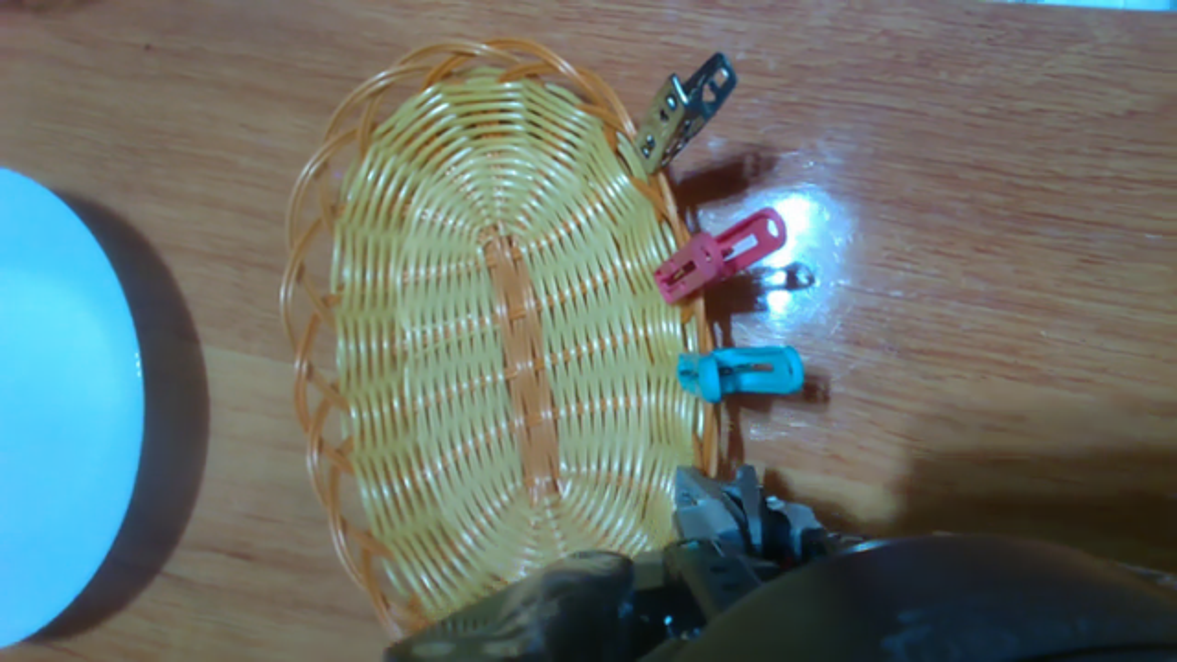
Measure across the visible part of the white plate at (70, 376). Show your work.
Actual size: about 15.5 cm
Opposite edges: (71, 212), (71, 602)
Apparent size = 602 - 212 = 390 px
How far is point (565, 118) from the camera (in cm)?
28.3
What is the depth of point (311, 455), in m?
0.292
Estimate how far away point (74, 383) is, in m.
0.366
